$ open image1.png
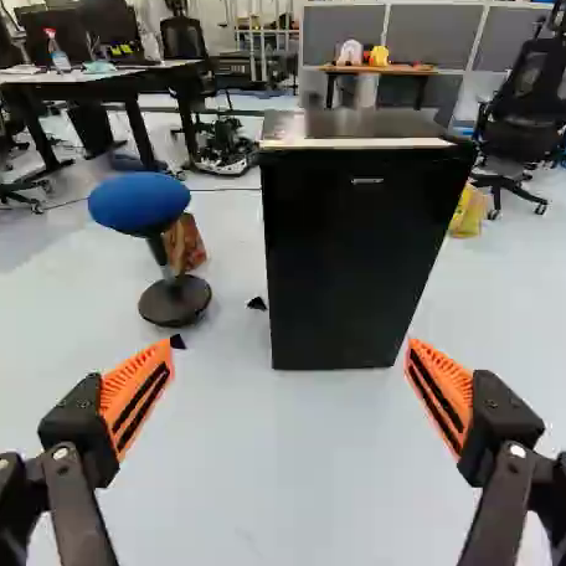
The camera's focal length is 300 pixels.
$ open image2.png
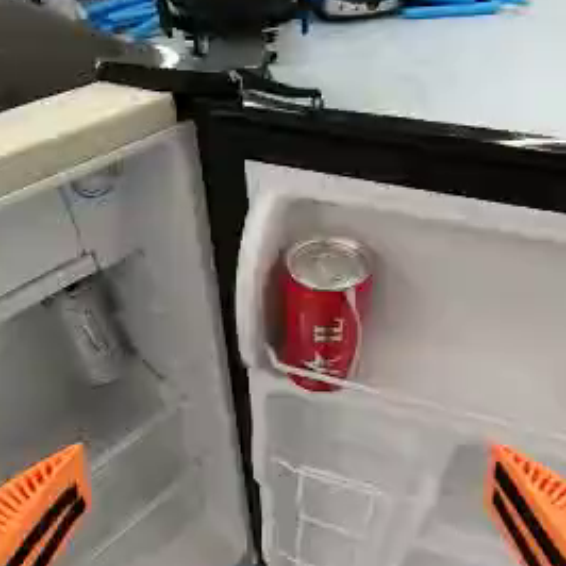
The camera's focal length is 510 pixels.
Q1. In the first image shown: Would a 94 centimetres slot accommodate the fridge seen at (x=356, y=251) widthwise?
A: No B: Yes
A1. B

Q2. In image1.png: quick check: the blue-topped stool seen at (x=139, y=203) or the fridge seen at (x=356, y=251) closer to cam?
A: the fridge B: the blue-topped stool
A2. A

